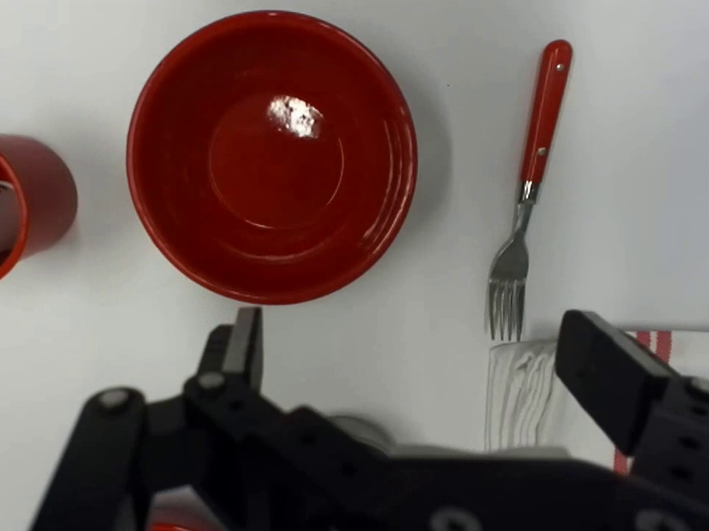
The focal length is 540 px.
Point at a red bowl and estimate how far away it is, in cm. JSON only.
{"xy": [275, 176], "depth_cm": 35.3}
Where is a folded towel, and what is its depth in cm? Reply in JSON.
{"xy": [523, 384], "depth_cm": 38.3}
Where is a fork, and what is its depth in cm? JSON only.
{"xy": [525, 196], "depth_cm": 35.4}
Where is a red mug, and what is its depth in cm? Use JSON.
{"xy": [43, 188], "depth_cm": 31.8}
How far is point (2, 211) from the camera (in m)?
0.320
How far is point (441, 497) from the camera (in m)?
0.078
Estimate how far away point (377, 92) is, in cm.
29.8
